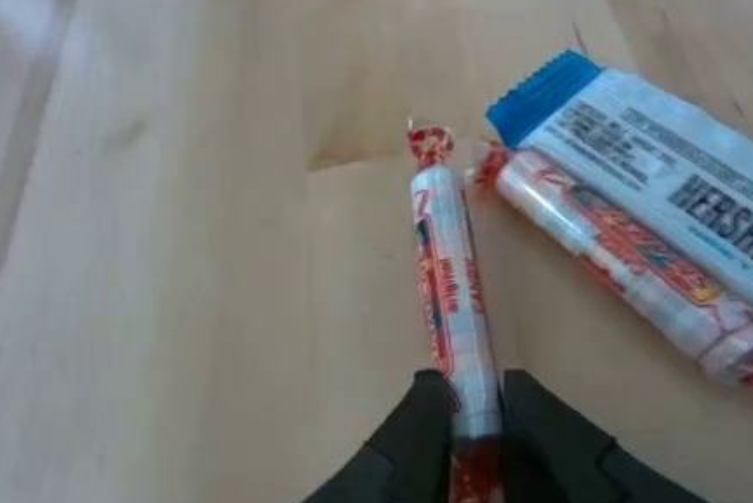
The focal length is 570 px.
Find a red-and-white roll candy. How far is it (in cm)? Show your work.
Location: (446, 279)
Opposite edges: (428, 328), (485, 320)
Span in pixels = sqrt((485 - 428)^2 + (328 - 320)^2) = 58 px
Real span: about 1.1 cm
Depth = focal length * real span / span in pixels = 570 * 1.1 / 58 = 10.8 cm
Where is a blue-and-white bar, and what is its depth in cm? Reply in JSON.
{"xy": [712, 207], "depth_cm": 11.3}
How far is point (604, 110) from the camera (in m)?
0.128
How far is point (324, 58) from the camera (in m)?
0.166
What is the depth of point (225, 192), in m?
0.150
